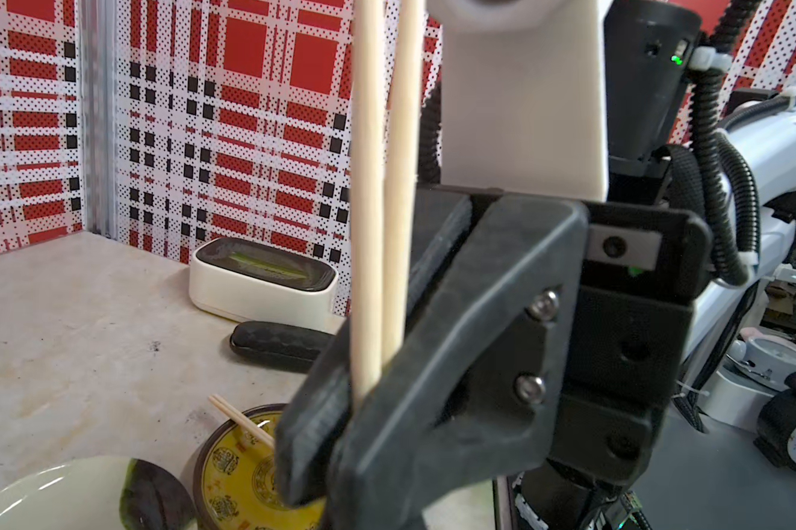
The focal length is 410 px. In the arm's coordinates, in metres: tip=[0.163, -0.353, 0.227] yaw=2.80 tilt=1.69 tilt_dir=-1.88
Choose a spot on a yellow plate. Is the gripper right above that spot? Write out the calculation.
Yellow plate: pixel (242, 511)
Spot straight below the gripper: (367, 494)
Error right in the image ≈ -0.055 m
Error up in the image ≈ 0.165 m (measured parallel to the ground, though from here the point appears below the landing spot)
Image right, in the arm's axes = (cos(yaw), sin(yaw)) = (cos(2.80), sin(2.80)) = (-0.942, 0.335)
Image up, in the arm's axes = (-sin(yaw), cos(yaw)) = (-0.335, -0.942)
Move = error right × image right + error up × image up = -0.055 × (-0.942, 0.335) + 0.165 × (-0.335, -0.942) = (-0.003, -0.174) m
Goal = tip + move = (0.163, -0.353) + (-0.003, -0.174) = (0.160, -0.527) m
Length of the move = √((-0.003)² + (-0.174)²) = 0.174 m
Lined up (within 0.02 m)? 0.174 ≥ 0.02, so no
